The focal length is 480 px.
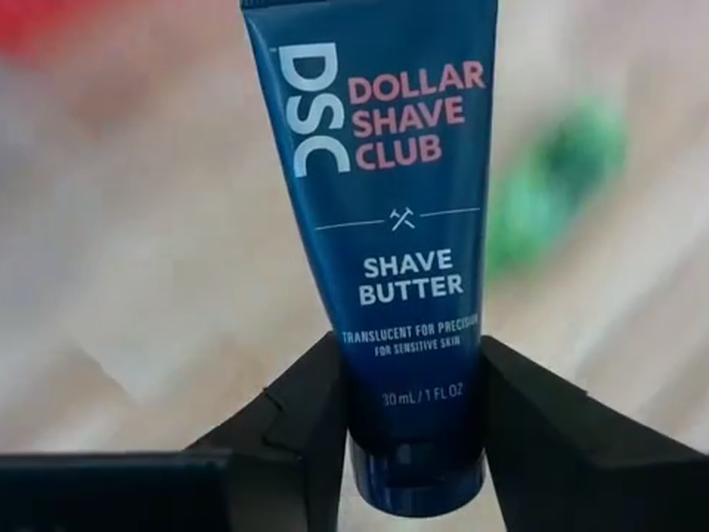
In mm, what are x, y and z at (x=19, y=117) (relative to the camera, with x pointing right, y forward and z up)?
(-135, 196, 60)

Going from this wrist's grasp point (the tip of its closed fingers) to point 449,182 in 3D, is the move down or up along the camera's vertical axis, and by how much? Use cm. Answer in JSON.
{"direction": "up", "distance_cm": 3.4}

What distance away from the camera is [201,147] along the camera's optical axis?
0.677 ft

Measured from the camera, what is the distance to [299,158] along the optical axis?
0.262 feet

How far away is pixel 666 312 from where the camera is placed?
243mm

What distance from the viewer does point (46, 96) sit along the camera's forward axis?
0.646 feet

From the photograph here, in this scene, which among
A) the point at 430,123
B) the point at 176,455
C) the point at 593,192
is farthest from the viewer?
the point at 593,192

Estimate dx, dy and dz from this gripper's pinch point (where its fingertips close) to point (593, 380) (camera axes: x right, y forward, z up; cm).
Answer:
(10.8, 12.8, -3.8)

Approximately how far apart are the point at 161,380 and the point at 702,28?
31.6 centimetres

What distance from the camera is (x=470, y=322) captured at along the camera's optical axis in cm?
8.6

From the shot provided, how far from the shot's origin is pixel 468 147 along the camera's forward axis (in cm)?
8.0

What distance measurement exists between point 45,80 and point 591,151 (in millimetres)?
232

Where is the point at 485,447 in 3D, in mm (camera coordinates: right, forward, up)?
(25, 92, -35)

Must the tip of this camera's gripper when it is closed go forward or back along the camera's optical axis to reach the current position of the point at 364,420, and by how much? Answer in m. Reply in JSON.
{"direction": "back", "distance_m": 0.020}

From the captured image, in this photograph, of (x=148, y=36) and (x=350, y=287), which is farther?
(x=148, y=36)

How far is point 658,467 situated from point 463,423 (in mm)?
45

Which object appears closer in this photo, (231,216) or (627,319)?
(231,216)

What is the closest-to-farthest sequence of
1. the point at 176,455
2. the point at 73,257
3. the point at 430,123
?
1. the point at 176,455
2. the point at 430,123
3. the point at 73,257

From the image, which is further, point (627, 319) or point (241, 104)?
point (627, 319)

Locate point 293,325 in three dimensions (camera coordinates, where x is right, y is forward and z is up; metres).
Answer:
(-0.027, 0.214, -0.027)

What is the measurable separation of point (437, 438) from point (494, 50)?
0.069 m

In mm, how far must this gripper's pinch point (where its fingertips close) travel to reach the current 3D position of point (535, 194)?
125

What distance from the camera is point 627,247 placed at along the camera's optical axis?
238mm

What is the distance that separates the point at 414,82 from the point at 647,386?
0.238 metres

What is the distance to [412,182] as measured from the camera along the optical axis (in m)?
0.079

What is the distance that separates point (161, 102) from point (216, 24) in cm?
4.1

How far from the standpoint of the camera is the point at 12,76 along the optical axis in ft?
0.639
